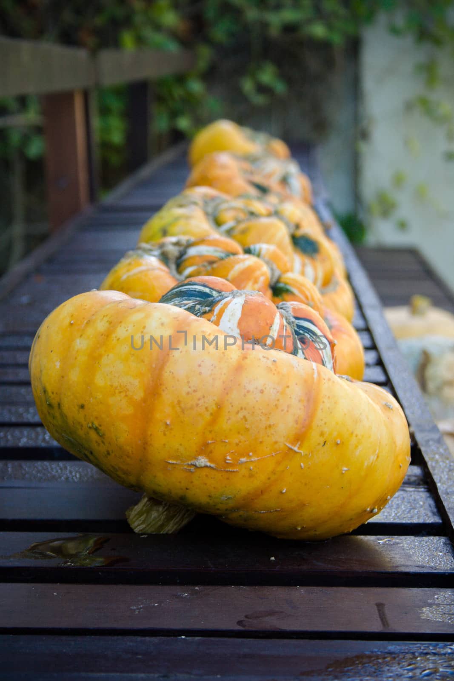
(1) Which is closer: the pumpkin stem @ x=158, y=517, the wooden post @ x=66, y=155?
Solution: The pumpkin stem.
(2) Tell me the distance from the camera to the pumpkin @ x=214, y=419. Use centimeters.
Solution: Approximately 65.3 cm.
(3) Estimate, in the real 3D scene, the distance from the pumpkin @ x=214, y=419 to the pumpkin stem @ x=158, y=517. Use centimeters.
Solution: Approximately 10.4 cm.
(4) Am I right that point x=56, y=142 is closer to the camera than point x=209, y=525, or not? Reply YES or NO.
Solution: NO.
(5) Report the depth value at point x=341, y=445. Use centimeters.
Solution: Approximately 67.5 cm.
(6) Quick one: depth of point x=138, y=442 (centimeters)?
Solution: Approximately 66.6 cm.
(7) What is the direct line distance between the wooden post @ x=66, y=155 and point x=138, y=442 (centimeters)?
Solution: Approximately 109.0 cm.
